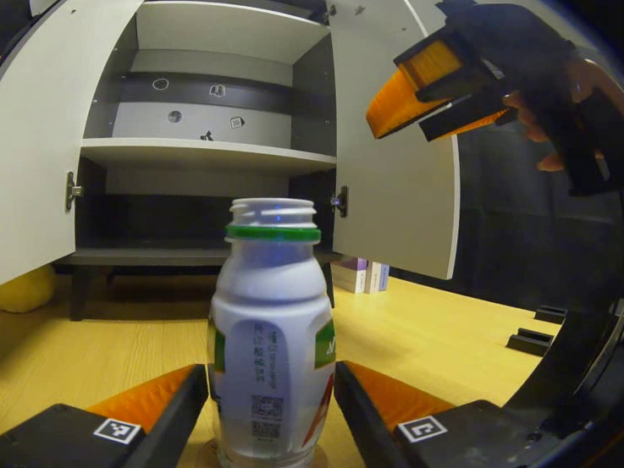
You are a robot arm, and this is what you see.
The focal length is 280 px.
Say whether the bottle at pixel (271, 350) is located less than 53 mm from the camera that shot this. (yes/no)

No.

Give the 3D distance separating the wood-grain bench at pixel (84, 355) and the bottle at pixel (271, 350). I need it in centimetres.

Roughly 34.0 cm.

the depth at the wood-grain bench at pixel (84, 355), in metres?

Roughly 0.227 m.

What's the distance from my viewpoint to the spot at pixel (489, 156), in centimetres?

Roughly 87.2 cm.

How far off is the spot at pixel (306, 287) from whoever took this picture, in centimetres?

Roughly 9.8 cm.

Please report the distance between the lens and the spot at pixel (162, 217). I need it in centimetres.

Roughly 58.2 cm.

